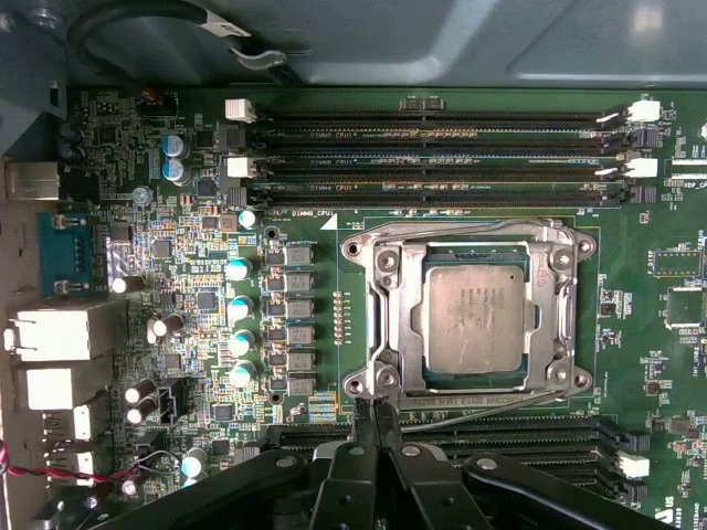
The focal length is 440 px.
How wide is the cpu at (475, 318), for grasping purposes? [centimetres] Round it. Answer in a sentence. The true width of the cpu at (475, 318) is 4 cm.
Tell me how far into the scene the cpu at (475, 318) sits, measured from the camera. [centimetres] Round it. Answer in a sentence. The depth of the cpu at (475, 318) is 17 cm.
